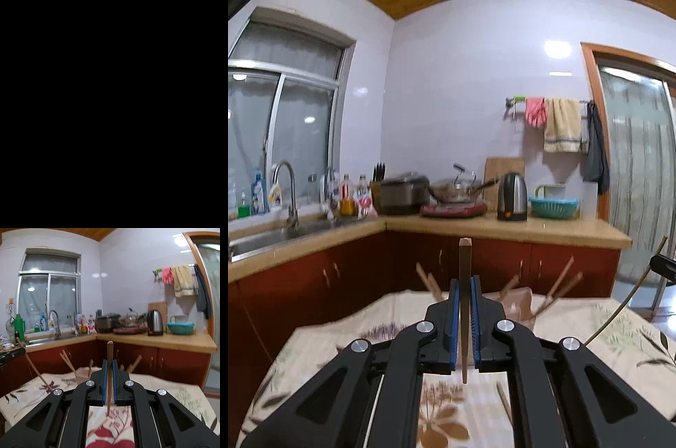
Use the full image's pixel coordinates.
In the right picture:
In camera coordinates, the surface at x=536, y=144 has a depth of 119.8 cm.
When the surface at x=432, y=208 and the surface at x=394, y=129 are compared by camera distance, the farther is the surface at x=394, y=129.
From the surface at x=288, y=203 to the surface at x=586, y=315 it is 157.0 cm.
